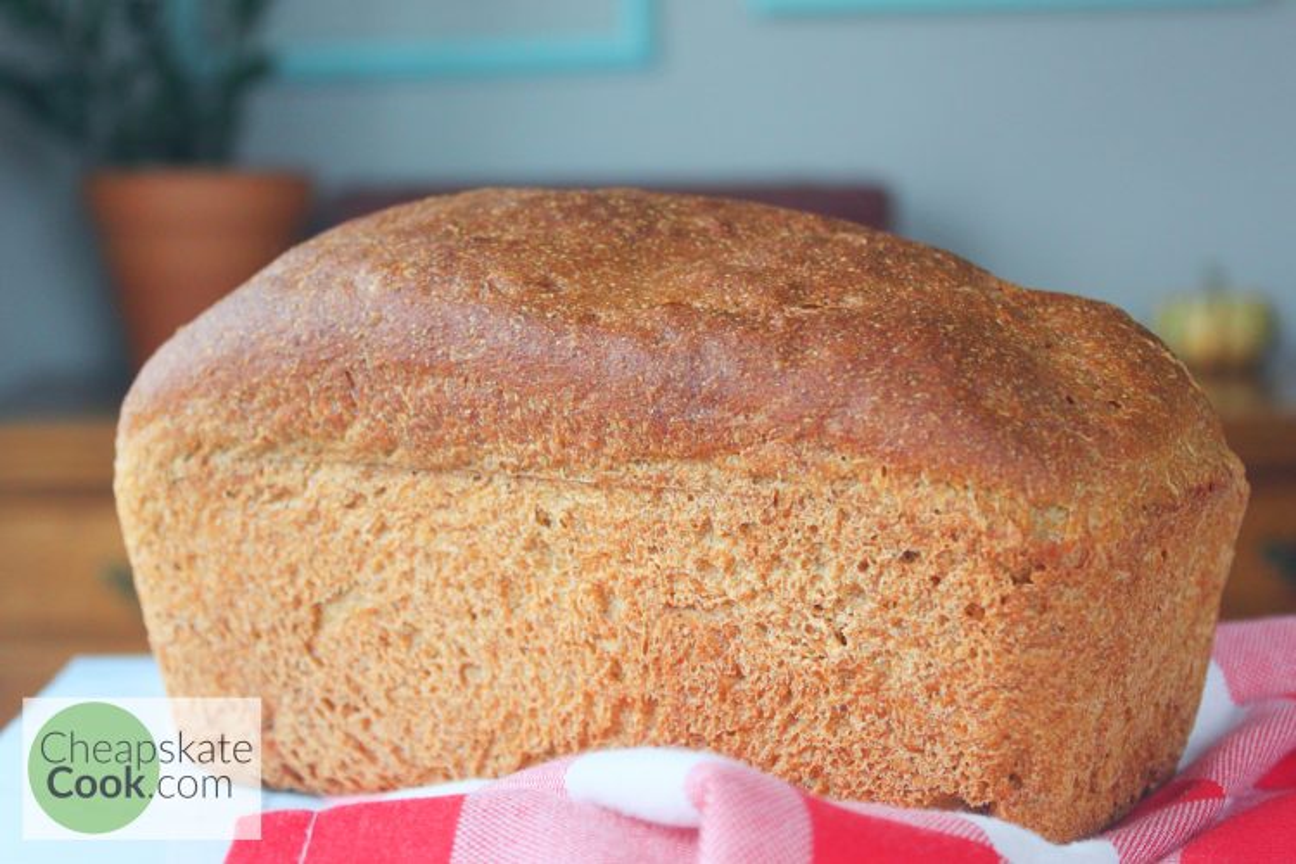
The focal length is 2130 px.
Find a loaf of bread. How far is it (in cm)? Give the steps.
Pixel: (678, 510)
Edge pixels: (125, 458), (1231, 553)
Apparent size = √((1231 - 125)² + (553 - 458)²) = 1110 px
True size ≈ 24.9 cm
Depth = focal length × true size / apparent size = 2130 × 24.9 / 1110 = 47.8 cm
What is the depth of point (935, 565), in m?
0.455
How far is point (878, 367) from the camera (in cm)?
45.9
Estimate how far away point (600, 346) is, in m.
0.469
